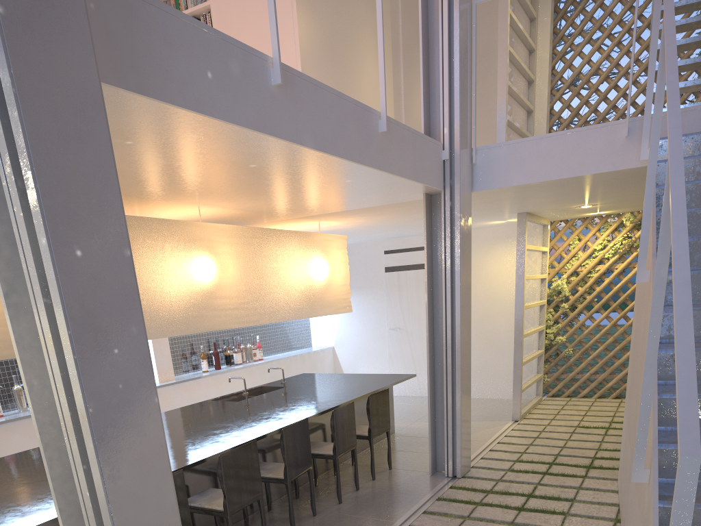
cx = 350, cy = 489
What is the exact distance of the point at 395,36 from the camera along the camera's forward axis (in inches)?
127

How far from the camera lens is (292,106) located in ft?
4.57

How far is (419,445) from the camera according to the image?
3257mm

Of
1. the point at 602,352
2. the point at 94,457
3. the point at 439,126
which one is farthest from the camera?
the point at 602,352

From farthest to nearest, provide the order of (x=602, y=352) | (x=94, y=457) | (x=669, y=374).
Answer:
1. (x=602, y=352)
2. (x=669, y=374)
3. (x=94, y=457)

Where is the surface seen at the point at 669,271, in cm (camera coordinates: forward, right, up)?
(162, 92, 63)

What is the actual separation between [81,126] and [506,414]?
334 centimetres

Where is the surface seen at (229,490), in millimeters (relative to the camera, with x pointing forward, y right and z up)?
(1815, -389, -1)

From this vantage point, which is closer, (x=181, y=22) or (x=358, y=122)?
(x=181, y=22)

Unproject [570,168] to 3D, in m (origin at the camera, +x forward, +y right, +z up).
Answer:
(2.19, 0.85, 1.25)

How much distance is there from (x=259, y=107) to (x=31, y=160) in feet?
2.25

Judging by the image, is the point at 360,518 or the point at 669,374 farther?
the point at 360,518

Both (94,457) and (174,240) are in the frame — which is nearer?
(94,457)

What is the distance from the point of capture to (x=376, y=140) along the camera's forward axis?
1.77 m

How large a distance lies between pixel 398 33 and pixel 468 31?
1428 mm

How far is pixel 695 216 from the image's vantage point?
166 cm

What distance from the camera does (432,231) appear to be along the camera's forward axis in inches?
95.4

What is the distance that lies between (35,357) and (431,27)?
2.14 m

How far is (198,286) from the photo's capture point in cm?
225

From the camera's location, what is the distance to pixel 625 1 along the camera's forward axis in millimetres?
3417

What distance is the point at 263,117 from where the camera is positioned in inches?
51.3

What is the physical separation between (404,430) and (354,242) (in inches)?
69.9

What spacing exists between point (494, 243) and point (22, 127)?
3802 millimetres
